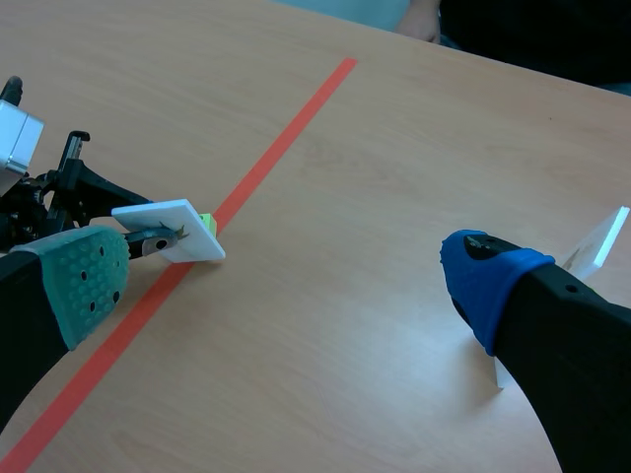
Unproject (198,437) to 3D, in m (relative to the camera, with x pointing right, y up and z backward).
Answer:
(-0.097, -0.160, -0.301)

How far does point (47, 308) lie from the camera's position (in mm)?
88

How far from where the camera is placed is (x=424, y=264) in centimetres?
39.3

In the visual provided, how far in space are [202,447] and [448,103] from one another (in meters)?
0.487

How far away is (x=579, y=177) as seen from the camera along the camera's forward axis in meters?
0.458

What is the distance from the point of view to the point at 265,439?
0.303m

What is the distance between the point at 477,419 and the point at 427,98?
39.9cm

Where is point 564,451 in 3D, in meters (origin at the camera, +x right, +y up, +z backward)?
(0.048, -0.043, -0.076)

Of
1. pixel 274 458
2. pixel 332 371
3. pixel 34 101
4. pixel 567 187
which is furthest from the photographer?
pixel 34 101

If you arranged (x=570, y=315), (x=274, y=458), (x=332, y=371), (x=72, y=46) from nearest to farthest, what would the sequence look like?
(x=570, y=315) → (x=274, y=458) → (x=332, y=371) → (x=72, y=46)

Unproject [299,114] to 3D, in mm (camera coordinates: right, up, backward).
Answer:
(-29, 155, -497)

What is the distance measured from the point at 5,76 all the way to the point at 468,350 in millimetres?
676

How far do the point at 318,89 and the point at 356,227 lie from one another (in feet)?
0.739

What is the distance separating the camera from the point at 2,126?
0.211 m

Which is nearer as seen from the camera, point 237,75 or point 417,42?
point 237,75

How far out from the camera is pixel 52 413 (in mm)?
305

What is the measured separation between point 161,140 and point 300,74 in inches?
8.34

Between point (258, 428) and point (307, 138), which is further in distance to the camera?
point (307, 138)

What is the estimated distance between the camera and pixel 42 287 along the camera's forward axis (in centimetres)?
8.6

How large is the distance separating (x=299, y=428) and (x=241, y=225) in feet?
0.668

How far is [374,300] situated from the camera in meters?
0.370

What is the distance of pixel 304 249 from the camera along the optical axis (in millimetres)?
394

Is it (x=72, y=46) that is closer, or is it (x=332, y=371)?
(x=332, y=371)
